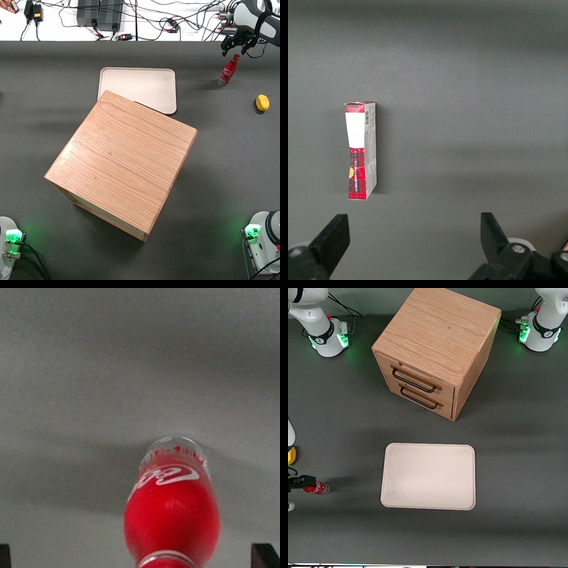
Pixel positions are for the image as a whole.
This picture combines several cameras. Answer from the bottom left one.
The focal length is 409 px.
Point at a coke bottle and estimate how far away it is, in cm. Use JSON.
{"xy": [171, 560], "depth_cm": 15.0}
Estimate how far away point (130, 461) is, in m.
0.321
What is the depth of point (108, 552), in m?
0.333
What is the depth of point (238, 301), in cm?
30.0
